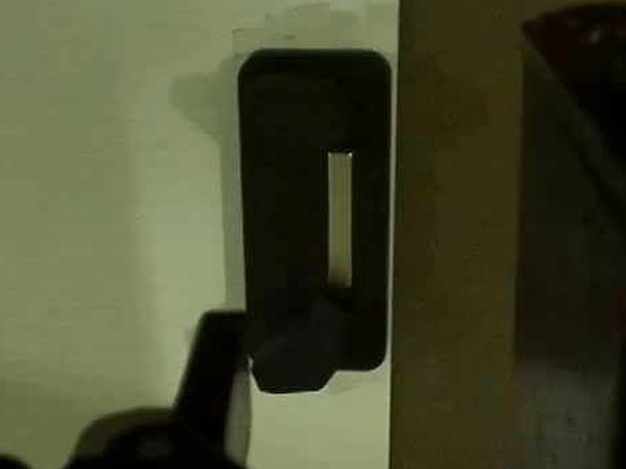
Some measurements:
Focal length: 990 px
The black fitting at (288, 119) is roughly 6 cm across.
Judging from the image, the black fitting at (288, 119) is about 13 cm long.
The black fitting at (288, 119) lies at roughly 38 cm from the camera.
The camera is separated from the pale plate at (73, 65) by 40 cm.
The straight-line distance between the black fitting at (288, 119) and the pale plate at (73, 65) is 9 cm.
